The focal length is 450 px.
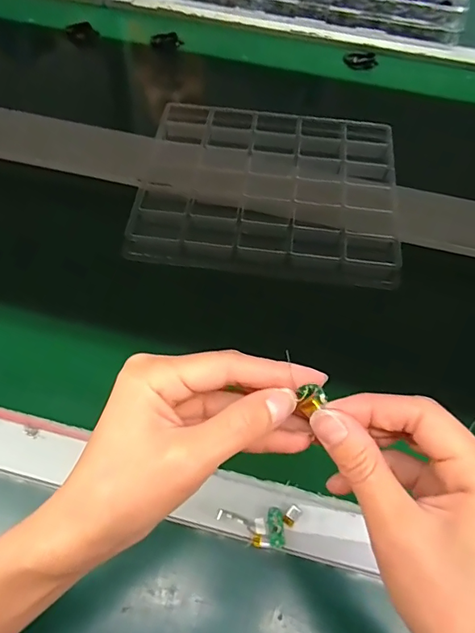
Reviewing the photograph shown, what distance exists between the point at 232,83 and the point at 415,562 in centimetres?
128.0

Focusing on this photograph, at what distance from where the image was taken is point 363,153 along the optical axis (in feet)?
1.88

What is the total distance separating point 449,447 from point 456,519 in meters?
0.03

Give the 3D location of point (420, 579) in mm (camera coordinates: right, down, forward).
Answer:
(71, 102, 177)

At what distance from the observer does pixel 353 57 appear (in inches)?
27.61

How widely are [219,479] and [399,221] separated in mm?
327

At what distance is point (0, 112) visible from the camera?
615mm

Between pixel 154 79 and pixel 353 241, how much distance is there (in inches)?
35.94

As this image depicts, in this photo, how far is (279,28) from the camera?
730mm

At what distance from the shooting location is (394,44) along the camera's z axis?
0.72 m

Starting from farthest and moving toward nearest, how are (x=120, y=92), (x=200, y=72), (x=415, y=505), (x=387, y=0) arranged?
1. (x=200, y=72)
2. (x=120, y=92)
3. (x=387, y=0)
4. (x=415, y=505)

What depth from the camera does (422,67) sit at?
27.37 inches

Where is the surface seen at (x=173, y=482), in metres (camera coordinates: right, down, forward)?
(-0.026, 0.068, 0.186)

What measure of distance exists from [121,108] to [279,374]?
0.91 m

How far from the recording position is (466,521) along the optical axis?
0.18 meters

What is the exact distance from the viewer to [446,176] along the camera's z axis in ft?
3.58

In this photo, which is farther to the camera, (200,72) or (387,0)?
(200,72)

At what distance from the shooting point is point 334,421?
0.655 ft

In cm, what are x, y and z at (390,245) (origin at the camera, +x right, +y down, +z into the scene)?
(16.6, -7.8, 49.4)

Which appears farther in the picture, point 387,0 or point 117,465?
point 387,0

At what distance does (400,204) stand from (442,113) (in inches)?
26.02

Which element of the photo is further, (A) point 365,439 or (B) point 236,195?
(B) point 236,195

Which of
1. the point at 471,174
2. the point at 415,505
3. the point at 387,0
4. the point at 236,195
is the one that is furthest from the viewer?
the point at 471,174
